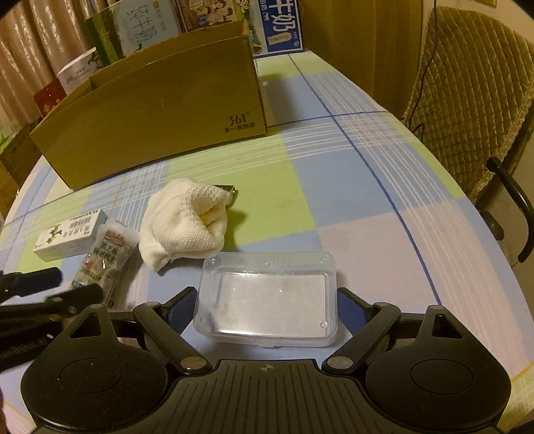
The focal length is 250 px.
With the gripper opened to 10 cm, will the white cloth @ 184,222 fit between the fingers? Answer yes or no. yes
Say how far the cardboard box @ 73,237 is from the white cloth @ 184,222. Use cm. 16.2 cm
